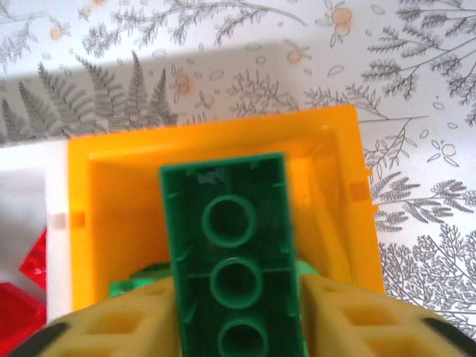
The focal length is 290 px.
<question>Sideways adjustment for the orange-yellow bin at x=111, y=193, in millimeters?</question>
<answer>left by 59 millimeters</answer>
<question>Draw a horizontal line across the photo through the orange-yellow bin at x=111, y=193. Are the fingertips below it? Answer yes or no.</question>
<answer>yes</answer>
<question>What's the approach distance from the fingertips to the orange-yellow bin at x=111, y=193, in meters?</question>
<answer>0.048 meters</answer>
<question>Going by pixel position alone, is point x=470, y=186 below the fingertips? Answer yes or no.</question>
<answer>no</answer>
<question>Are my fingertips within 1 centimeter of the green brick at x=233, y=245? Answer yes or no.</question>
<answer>no</answer>
